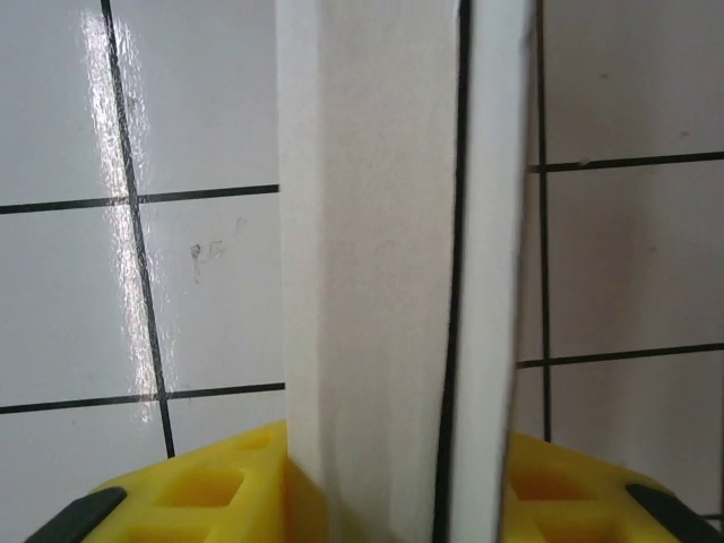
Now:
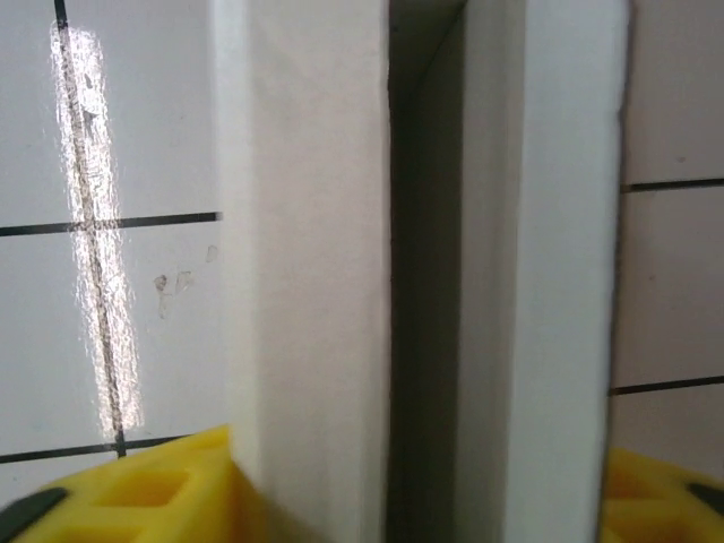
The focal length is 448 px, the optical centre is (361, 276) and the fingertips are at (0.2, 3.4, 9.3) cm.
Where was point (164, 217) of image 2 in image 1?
[198, 192]
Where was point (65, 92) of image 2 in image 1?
[112, 79]
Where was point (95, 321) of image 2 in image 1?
[139, 285]
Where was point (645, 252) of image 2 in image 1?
[647, 224]
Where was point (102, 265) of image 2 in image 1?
[144, 235]
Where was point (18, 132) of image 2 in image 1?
[72, 117]
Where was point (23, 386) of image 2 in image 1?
[79, 341]
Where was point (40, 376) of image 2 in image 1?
[93, 332]
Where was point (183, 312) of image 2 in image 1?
[215, 278]
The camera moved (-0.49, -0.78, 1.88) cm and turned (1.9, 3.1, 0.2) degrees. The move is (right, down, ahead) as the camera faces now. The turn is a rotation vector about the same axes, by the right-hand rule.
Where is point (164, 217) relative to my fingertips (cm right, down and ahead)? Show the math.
Match in image 1: (198, 192)
Lens distortion: small
Corrected for the turn = (198, 192) rotated by (-1.9, -3.1, -0.2) degrees = (171, 206)
Parallax in y = 206 − 217 = -11 px
Pixels from centre = 206 − 276 = -70 px
Depth = (focal length × move down − pixels from centre × move ahead) ÷ parallax = (448 × (-0.78) − (-70) × 1.88) ÷ (-11) = (-349.44 − (-131.6)) ÷ (-11) = -217.84 ÷ (-11) = 19.8 cm
Right of the camera = (x − centre x) × depth ÷ focal length = (164 − 361) × 19.8 ÷ 448 = -8.7 cm
Down from the camera = (y − centre y) × depth ÷ focal length = (217 − 276) × 19.8 ÷ 448 = -2.6 cm
Offset = (right, down, depth) − fingertips = (-8.7, -2.6, 19.8) − (0.2, 3.4, 9.3) = (-8.9, -6.0, 10.5) cm
Would the fingertips close on that exact spot? no
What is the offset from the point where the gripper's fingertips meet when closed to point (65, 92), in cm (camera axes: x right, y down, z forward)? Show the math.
Match in image 1: (112, 79)
Lens distortion: small
Corrected for the turn = (112, 79) rotated by (-1.9, -3.1, -0.2) degrees = (82, 91)
Parallax in x = 82 − 65 = 17 px
Pixels from centre = 82 − 361 = -279 px
Depth = (focal length × move right − pixels from centre × move ahead) ÷ parallax = (448 × (-0.49) − (-279) × 1.88) ÷ 17 = (-219.52 − (-524.52)) ÷ 17 = 305 ÷ 17 = 17.9 cm
Right of the camera ≈ -12.0 cm
Down from the camera ≈ -7.4 cm
Offset = (right, down, depth) − fingertips = (-12.0, -7.4, 17.9) − (0.2, 3.4, 9.3) = (-12.2, -10.8, 8.6) cm
Would the fingertips close on that exact spot? no
